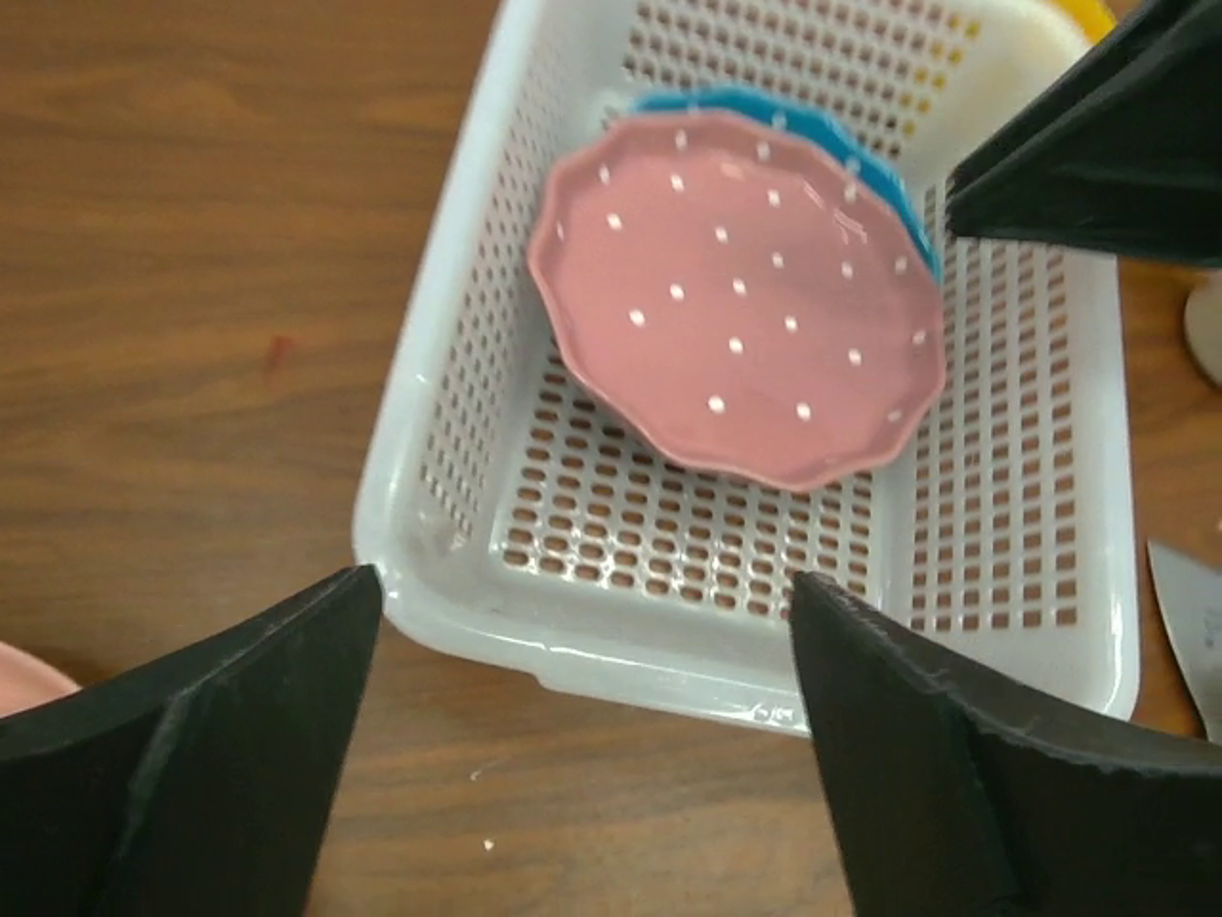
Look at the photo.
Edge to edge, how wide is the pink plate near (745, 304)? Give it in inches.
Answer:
I'd say 7.6 in.
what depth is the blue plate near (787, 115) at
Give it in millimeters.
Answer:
Roughly 389 mm from the viewpoint.
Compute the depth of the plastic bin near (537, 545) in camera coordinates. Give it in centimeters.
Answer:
I'd estimate 32.0 cm.
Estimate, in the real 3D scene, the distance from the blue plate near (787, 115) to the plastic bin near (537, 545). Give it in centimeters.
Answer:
Around 26.0 cm.
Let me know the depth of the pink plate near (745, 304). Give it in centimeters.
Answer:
Roughly 34.3 cm.
